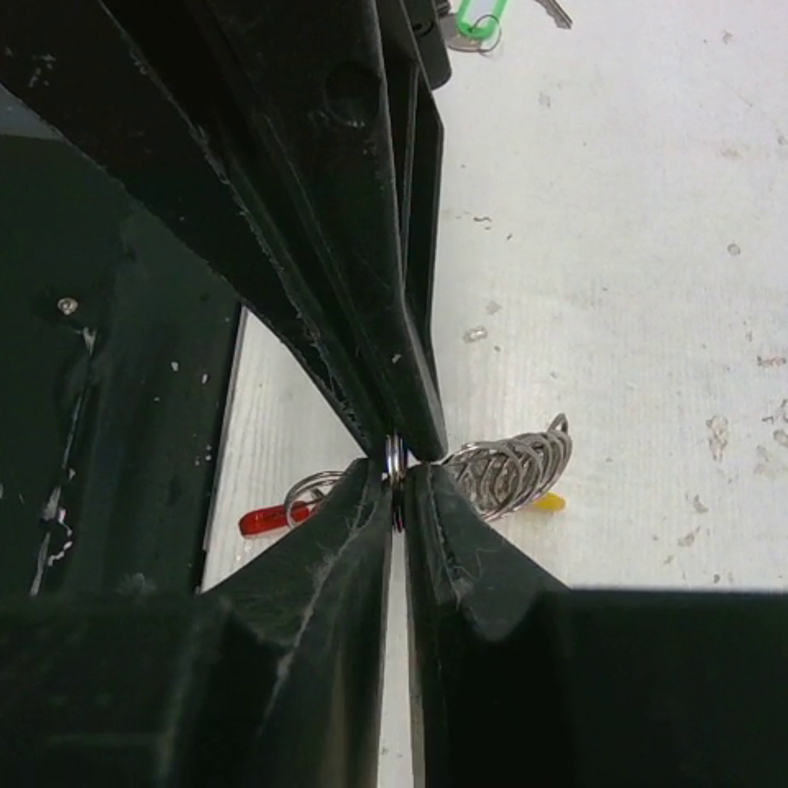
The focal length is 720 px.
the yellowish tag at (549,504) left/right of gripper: right
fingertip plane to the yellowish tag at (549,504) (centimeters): 8.3
